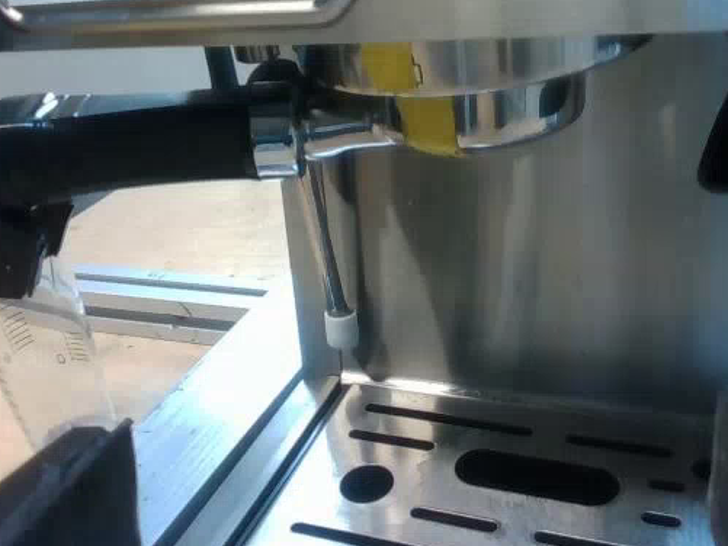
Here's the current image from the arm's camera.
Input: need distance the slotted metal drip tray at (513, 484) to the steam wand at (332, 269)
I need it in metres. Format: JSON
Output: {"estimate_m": 0.103}
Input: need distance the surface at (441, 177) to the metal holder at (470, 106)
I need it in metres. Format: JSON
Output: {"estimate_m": 0.094}
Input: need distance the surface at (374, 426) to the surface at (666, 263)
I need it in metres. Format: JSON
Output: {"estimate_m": 0.123}
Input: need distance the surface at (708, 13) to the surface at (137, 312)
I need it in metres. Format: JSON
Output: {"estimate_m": 0.442}
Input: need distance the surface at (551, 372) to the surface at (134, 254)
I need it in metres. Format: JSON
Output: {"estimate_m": 0.392}
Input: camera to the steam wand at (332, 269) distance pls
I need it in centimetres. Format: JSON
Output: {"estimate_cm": 33.7}
